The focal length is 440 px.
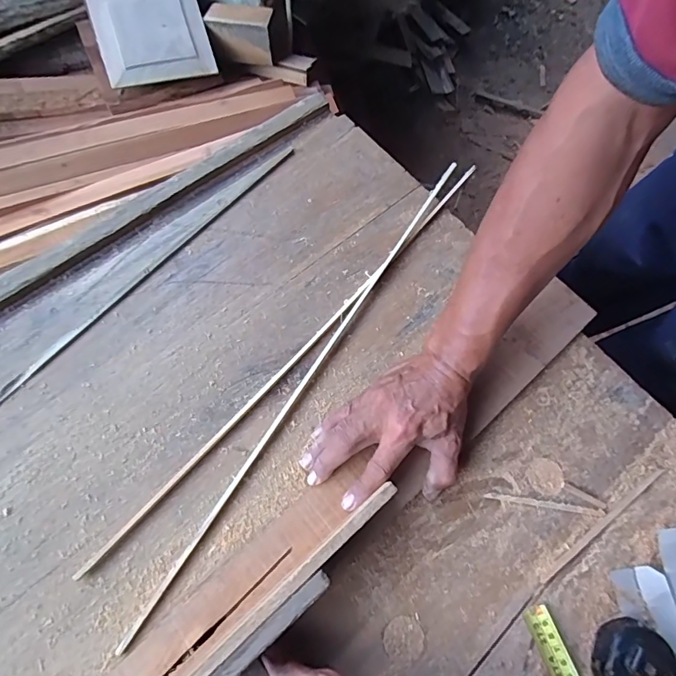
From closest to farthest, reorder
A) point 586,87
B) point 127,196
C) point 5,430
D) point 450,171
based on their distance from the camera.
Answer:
point 586,87
point 5,430
point 450,171
point 127,196

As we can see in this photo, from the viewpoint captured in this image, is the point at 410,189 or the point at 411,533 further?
the point at 410,189

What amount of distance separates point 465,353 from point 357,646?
26.3 cm

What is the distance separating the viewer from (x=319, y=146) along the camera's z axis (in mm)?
558

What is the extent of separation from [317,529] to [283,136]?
0.472 metres

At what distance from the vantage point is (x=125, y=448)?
41.6 centimetres

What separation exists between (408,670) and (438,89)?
1840mm

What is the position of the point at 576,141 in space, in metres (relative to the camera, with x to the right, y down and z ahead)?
(0.164, -0.135, 0.303)

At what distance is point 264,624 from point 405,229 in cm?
41.2

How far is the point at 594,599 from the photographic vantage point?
0.395 meters

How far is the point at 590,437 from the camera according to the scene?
0.450 metres

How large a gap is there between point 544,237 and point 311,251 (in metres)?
0.251

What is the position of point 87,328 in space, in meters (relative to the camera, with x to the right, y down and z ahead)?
(-0.259, -0.009, 0.457)

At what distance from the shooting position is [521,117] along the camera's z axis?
1.761m

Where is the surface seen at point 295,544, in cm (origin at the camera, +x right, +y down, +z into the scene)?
(-3.7, 18.2, 38.9)

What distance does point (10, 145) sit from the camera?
76.5 centimetres

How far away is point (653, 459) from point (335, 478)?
32.2 cm

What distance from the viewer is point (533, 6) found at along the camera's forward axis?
2101 mm

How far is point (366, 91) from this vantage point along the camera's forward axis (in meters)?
1.444

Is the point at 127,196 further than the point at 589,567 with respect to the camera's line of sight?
Yes

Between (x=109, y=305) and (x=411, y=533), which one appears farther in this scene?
(x=109, y=305)

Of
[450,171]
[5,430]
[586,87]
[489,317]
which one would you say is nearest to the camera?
[586,87]

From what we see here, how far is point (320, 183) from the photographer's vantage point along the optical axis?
1.771ft
